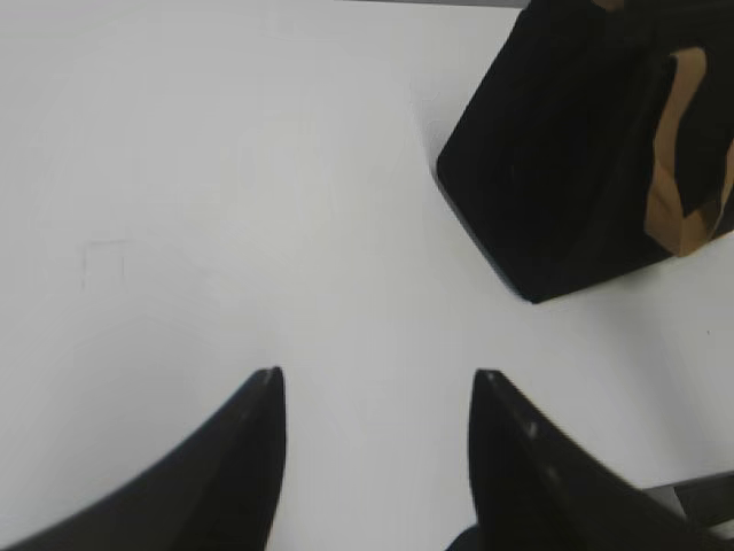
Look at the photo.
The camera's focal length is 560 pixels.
| the bag near (x=574, y=150) vs the spot at (x=309, y=253) farther | spot at (x=309, y=253) |
| range to the spot at (x=415, y=447) (inches) | 13.7 |
| straight-line distance the spot at (x=673, y=171) to the spot at (x=164, y=294) (inches) | 13.0 |
